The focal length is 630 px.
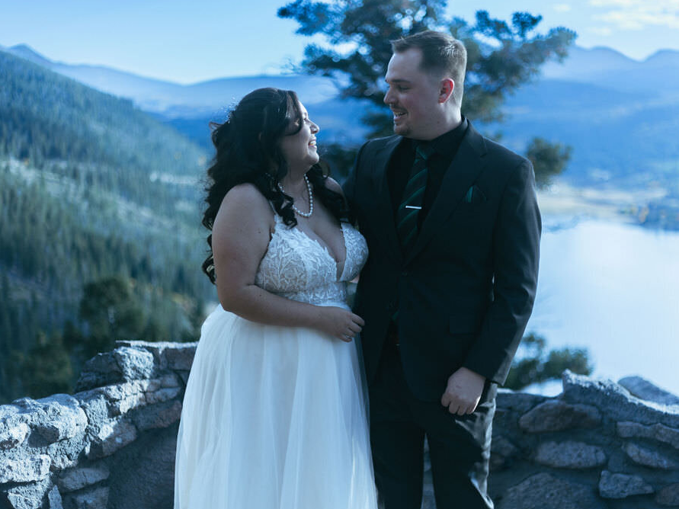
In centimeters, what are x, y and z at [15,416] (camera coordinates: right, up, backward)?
(-105, -52, -203)

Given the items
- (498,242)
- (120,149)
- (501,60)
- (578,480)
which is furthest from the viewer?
(501,60)

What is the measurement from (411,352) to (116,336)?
8.60 ft

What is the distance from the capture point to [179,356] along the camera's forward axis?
2611mm

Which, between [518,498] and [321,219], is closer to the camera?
[321,219]

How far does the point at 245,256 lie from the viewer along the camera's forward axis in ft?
5.48

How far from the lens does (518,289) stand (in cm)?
166

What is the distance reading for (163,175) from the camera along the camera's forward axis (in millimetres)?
4464

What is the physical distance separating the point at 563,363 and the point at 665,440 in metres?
3.93

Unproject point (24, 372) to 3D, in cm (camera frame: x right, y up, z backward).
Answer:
(-172, -65, -345)

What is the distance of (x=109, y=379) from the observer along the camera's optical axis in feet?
8.06

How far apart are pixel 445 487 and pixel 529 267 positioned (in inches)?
27.7

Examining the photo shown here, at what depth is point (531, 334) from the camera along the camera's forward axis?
619cm

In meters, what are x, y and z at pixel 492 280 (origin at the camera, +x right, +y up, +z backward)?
(0.44, -0.07, -1.81)

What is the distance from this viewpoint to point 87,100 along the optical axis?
13.6 feet

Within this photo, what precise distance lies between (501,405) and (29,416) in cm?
181

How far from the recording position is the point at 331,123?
18.7ft

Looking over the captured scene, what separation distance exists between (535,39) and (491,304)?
4612 millimetres

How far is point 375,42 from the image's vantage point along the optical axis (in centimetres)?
537

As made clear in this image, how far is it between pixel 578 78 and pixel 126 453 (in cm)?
573

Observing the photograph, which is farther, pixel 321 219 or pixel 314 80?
pixel 314 80

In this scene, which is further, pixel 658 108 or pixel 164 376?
pixel 658 108

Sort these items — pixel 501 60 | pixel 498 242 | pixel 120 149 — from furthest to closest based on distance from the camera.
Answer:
pixel 501 60 > pixel 120 149 > pixel 498 242
